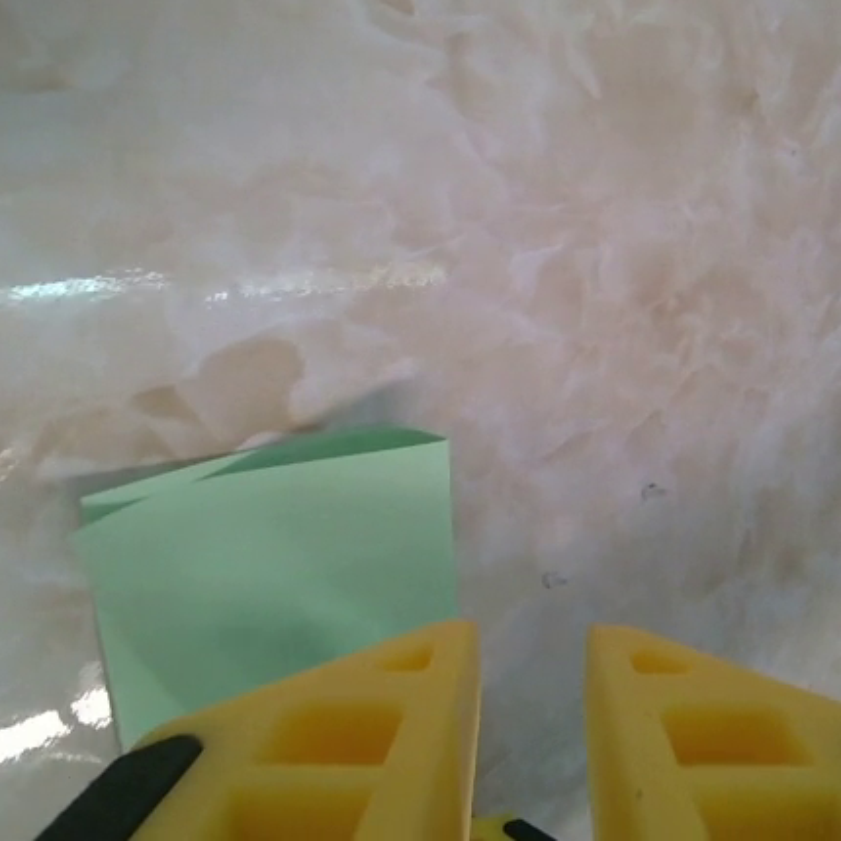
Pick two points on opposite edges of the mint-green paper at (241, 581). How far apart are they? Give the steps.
Physical size ~ 9.5 cm
Opposite edges: (98, 624), (451, 519)
Size in the image = sqrt((451 - 98)**2 + (624 - 519)**2) = 368 px
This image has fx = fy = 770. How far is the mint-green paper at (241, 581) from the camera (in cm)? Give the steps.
Depth = focal length * physical size / size in the image = 770 * 9.5 / 368 = 19.9 cm
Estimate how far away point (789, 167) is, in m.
0.316
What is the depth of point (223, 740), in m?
0.063
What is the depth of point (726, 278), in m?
0.301
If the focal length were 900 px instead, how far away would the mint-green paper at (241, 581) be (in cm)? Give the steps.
Depth = focal length * physical size / size in the image = 900 * 9.5 / 368 = 23.2 cm
